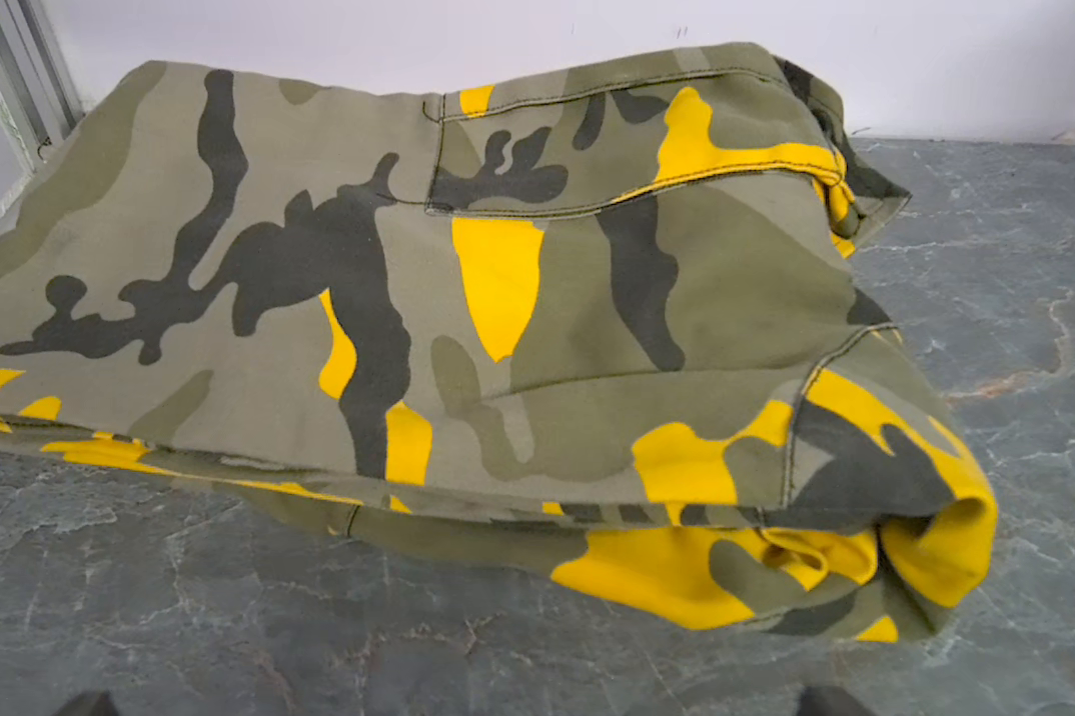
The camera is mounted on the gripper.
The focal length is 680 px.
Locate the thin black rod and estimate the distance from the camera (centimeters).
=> not in this picture
